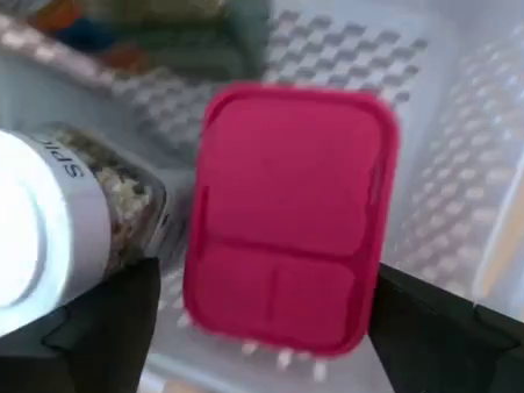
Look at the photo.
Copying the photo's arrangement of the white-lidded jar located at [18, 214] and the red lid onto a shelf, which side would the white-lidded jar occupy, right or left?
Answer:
Left
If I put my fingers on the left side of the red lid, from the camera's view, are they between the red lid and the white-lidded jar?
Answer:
Yes
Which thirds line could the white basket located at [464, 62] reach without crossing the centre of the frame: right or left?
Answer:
Right
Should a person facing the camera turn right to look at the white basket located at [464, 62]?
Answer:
No
